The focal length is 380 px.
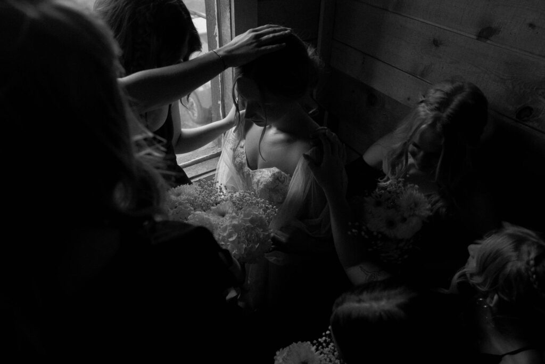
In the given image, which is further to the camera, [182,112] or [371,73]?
[182,112]

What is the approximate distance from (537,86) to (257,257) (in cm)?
98

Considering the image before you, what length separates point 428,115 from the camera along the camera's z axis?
3.96 ft

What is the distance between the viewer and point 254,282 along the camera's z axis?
1648 millimetres

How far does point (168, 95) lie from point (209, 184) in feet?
1.07

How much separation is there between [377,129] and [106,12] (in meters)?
1.23

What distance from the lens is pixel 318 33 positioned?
1779 mm

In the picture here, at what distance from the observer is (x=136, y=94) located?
100 centimetres

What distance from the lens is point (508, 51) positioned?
1168mm

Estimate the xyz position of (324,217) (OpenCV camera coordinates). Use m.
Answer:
(0.19, 0.13, 1.35)

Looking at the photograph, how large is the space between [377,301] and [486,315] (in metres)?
0.37

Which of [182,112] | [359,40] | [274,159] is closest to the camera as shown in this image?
[274,159]

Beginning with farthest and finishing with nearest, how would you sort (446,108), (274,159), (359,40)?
1. (359,40)
2. (274,159)
3. (446,108)

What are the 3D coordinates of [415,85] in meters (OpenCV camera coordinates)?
(0.57, -0.38, 1.50)

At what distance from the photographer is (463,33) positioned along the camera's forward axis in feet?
4.19

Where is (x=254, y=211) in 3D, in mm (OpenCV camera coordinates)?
(-53, 85, 1098)

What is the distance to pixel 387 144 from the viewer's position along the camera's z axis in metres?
1.46

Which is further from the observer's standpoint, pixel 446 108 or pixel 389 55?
pixel 389 55

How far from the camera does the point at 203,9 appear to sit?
1.69 metres

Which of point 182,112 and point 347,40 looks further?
point 182,112

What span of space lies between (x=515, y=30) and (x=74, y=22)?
1207mm

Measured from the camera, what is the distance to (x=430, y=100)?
121 centimetres

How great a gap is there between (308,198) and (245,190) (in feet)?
0.77
